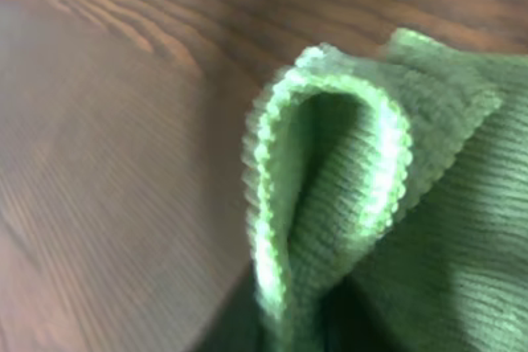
<question>From the tips of the fingers, how far is it to the cloth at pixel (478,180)?</question>
<answer>approximately 70 millimetres</answer>
